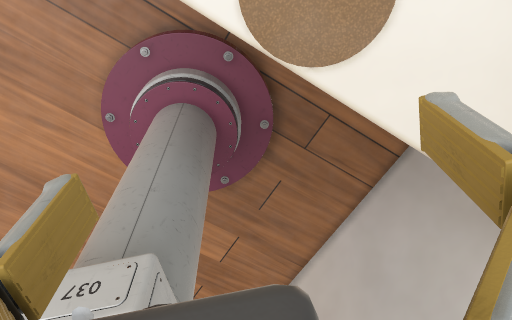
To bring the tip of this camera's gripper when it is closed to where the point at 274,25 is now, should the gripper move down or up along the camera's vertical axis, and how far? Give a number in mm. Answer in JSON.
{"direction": "up", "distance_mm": 99}

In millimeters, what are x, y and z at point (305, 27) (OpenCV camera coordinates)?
(37, -98, 300)

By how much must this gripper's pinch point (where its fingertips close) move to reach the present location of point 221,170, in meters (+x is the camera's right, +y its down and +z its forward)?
(-0.100, 0.032, 1.035)

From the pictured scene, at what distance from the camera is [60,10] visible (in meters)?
1.03

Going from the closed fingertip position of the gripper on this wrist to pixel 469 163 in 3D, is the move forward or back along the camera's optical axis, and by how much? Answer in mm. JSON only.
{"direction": "back", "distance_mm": 43}

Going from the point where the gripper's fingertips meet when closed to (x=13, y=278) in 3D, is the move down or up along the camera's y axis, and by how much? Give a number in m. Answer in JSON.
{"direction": "down", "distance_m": 0.037}

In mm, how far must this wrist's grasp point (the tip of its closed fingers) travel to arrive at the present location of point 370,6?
186

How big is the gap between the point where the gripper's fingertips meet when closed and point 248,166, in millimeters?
1032

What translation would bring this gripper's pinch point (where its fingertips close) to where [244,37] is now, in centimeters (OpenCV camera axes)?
(-0.6, -9.3, 13.4)

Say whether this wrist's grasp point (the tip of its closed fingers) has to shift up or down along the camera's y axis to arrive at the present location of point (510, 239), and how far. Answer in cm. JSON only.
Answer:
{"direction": "down", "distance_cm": 1.7}

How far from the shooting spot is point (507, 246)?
0.08 metres

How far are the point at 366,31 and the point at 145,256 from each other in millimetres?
274

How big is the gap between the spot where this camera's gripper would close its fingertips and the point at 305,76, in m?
0.17

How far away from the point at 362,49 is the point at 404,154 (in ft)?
3.30

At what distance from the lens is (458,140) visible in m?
0.13

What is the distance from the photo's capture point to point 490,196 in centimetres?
12.1

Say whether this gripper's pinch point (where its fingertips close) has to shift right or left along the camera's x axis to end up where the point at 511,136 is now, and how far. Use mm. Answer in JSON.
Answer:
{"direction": "right", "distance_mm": 79}

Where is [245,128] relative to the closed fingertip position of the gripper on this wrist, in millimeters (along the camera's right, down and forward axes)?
(-27, -90, 975)

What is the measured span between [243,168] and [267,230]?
280mm

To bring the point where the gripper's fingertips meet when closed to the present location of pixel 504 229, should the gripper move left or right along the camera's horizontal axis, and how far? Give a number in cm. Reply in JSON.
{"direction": "right", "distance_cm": 5.8}
